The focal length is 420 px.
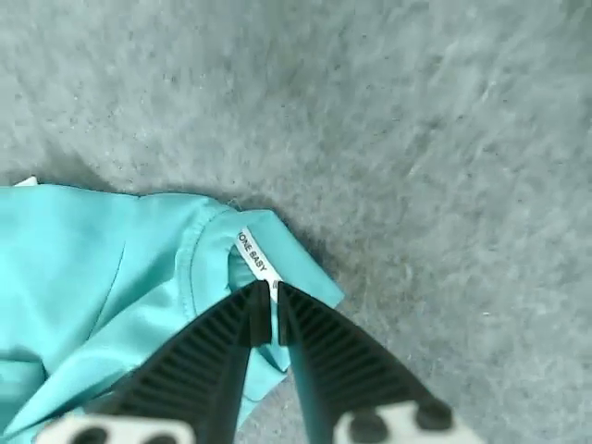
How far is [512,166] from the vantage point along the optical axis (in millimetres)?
212

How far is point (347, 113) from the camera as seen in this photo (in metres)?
0.21

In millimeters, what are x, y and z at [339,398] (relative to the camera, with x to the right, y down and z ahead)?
(9, 35, 84)

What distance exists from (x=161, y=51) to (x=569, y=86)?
0.20 metres

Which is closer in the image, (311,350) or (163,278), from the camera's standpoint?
(311,350)

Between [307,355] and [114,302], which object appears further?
[114,302]

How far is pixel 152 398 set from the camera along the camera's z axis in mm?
83

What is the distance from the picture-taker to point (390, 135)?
21.3 cm

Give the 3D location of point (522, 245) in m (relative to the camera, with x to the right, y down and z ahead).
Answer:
(0.119, 0.012, 0.219)

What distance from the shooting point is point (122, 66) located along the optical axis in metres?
0.22

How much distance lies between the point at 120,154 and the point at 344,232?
12.8cm

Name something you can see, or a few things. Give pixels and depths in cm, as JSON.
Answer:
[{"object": "teal fabric shirt", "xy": [112, 268], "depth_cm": 22.3}]

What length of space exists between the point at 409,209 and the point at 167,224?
0.13 meters

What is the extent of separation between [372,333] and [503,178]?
0.353 ft

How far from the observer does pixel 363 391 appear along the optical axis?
0.09 m

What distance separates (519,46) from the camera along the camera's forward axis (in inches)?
7.88

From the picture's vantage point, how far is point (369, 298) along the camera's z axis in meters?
0.23

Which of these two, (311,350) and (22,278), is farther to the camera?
(22,278)
